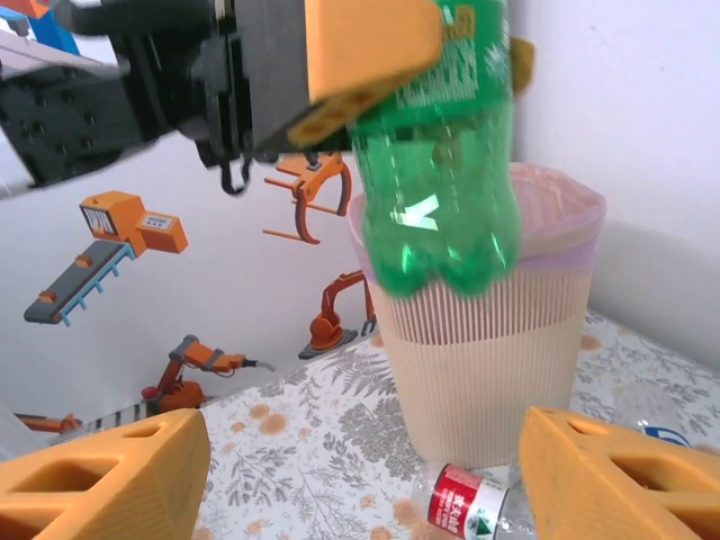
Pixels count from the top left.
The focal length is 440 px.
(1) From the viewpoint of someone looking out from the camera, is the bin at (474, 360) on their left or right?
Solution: right
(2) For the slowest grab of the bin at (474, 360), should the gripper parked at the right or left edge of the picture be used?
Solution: left
